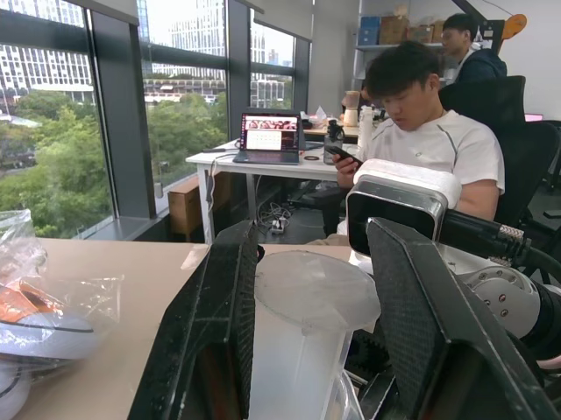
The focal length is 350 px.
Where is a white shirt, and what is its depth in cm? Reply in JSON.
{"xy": [454, 144], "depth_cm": 98.6}
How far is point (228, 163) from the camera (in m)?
1.511
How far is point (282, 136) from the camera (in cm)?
169.3
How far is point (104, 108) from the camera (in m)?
1.403
